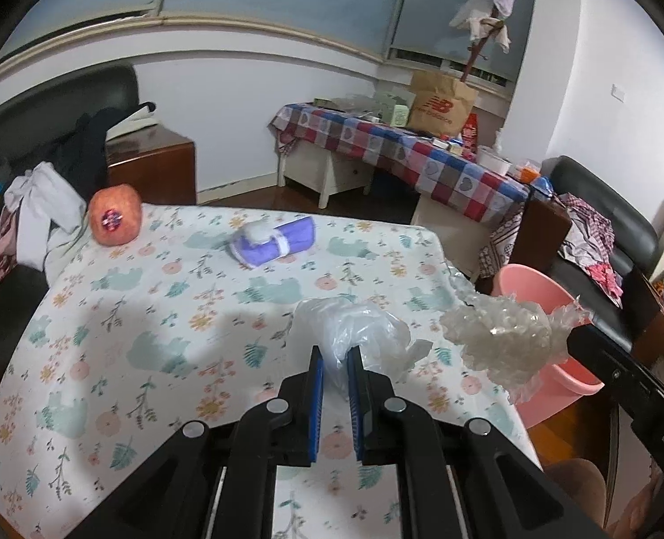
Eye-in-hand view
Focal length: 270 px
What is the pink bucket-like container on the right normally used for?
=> Holding trash or other items
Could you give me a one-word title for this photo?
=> Tidying
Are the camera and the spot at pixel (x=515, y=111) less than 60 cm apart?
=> no
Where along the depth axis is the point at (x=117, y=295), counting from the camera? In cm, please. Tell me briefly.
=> Estimated at 22.0 cm.
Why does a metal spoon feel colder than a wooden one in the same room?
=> Metal conducts heat away from your hand faster than wood does.
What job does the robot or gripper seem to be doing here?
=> It seems to be clearing plastic packaging off the table and into the pink bin.
